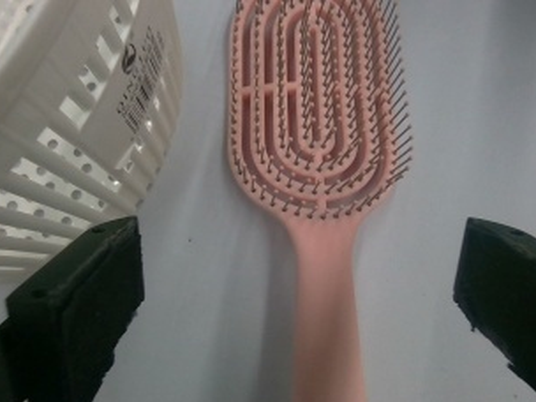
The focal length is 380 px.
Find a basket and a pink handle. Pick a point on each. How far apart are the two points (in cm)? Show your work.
Basket: pixel (36, 85), depth ≈ 7.2 cm
Pink handle: pixel (330, 401), depth ≈ 12.8 cm
Difference in the image plane ≈ 10.9 cm
Depth difference = 12.8 − 7.2 = 5.6 cm
Straight-line distance = √(difference in the image plane² + depth difference²) = √(10.9² + 5.6²) = 12.3 cm
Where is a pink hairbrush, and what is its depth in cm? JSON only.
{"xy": [320, 147], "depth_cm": 15.5}
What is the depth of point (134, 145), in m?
0.124
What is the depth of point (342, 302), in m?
0.137
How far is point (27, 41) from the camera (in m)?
0.066
